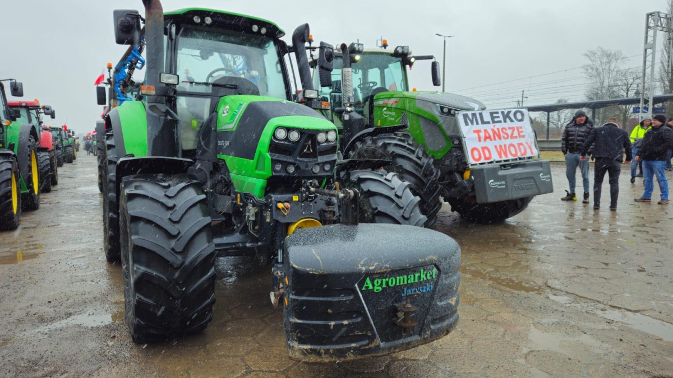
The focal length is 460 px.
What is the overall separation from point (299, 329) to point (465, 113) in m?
4.21

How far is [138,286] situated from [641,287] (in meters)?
4.09

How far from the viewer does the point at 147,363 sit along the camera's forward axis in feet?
8.88

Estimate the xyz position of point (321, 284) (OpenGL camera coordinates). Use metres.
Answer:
(-0.07, -0.44, -2.08)

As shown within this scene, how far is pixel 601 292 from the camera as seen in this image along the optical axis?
392 centimetres

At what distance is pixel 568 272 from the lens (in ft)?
14.7

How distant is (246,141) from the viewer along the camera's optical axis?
3164mm

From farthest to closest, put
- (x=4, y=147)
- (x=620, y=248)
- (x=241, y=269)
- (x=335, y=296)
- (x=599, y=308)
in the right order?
(x=4, y=147), (x=620, y=248), (x=241, y=269), (x=599, y=308), (x=335, y=296)

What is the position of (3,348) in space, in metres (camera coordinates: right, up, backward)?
(-2.14, -1.03, -2.93)

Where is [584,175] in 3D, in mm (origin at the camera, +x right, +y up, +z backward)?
(4766, 259, -8758)

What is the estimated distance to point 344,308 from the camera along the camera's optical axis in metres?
2.10

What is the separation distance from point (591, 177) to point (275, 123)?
12857 mm

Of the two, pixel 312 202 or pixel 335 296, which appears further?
pixel 312 202

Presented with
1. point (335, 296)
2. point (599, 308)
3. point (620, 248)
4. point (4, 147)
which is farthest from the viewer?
point (4, 147)

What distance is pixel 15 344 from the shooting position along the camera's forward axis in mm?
2994

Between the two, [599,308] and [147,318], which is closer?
[147,318]

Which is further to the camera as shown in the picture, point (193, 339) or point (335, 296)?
point (193, 339)

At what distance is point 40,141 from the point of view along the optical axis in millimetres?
11422

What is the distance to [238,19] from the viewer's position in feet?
12.5

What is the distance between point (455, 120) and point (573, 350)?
11.4ft

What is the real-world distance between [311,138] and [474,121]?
3153 mm

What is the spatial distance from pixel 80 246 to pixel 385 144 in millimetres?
3992

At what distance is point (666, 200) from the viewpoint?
335 inches
